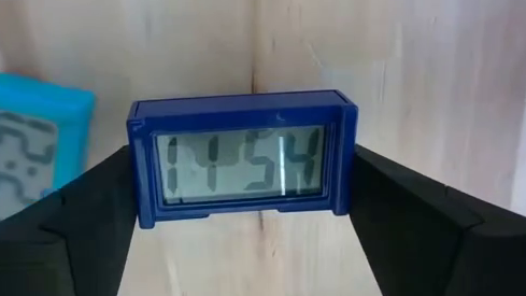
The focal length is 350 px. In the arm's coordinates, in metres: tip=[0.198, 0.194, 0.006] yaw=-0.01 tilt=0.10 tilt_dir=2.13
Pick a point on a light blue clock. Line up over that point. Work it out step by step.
Light blue clock: at (25, 152)
Going straight down, the gripper lands at: (248, 163)
Gap right in the image ≈ -0.073 m
Gap up in the image ≈ 0.001 m
Image right, in the arm's axes = (cos(yaw), sin(yaw)) = (cos(-0.01), sin(-0.01)) = (1.000, -0.010)
Image up, in the arm's axes = (-sin(yaw), cos(yaw)) = (0.010, 1.000)
Move = gap right × image right + gap up × image up = -0.073 × (1.000, -0.010) + 0.001 × (0.010, 1.000) = (-0.073, 0.002) m
Target = tip + move = (0.198, 0.194) + (-0.073, 0.002) = (0.125, 0.196) m
Length of the move = √((-0.073)² + 0.002²) = 0.073 m
Lined up before moving (within 0.02 m)? 0.073 ≥ 0.02, so no
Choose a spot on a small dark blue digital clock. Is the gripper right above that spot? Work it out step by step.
Small dark blue digital clock: at (241, 159)
Going straight down, the gripper lands at: (248, 163)
Gap right in the image ≈ -0.002 m
Gap up in the image ≈ 0.006 m
Image right, in the arm's axes = (cos(yaw), sin(yaw)) = (cos(-0.01), sin(-0.01)) = (1.000, -0.010)
Image up, in the arm's axes = (-sin(yaw), cos(yaw)) = (0.010, 1.000)
Move = gap right × image right + gap up × image up = -0.002 × (1.000, -0.010) + 0.006 × (0.010, 1.000) = (-0.002, 0.006) m
Target = tip + move = (0.198, 0.194) + (-0.002, 0.006) = (0.196, 0.200) m
Length of the move = √((-0.002)² + 0.006²) = 0.006 m
Lined up (within 0.02 m)? 0.006 < 0.02, so yes
